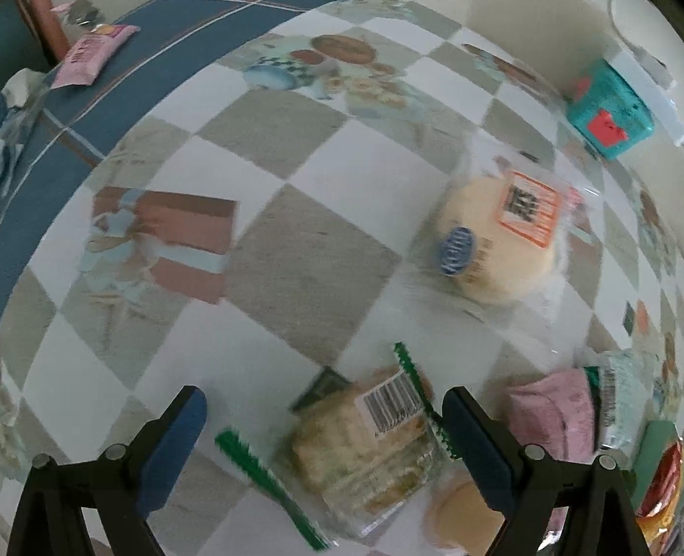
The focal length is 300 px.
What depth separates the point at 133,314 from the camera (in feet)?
0.369

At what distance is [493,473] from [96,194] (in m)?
0.222

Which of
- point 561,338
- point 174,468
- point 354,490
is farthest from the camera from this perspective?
point 561,338

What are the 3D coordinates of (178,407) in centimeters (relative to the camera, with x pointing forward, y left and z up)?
(8.3, 5.5, -4.3)

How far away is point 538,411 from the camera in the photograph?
0.333 ft

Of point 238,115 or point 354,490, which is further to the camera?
point 238,115

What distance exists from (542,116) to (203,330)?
0.319 meters

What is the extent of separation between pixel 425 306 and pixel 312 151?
0.318ft

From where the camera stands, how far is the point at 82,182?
12.6 cm

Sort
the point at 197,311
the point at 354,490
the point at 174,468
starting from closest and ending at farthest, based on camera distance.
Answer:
the point at 174,468
the point at 354,490
the point at 197,311

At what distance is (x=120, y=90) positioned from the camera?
0.150 meters

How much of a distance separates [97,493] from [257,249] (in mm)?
112

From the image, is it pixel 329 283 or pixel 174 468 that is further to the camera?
pixel 329 283

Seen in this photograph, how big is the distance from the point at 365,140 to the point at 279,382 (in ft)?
0.436

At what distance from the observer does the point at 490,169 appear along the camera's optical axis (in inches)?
6.50

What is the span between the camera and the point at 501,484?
5.9cm

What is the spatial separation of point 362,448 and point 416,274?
8.0cm

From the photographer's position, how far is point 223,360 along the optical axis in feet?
0.374

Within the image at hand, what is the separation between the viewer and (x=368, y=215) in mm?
142

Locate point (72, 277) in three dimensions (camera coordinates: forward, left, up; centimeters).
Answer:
(11.1, 14.2, 0.5)

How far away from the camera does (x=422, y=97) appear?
0.176m

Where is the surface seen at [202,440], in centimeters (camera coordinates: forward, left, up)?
(10.3, 5.8, -6.7)

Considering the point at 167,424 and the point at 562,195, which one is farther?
the point at 562,195
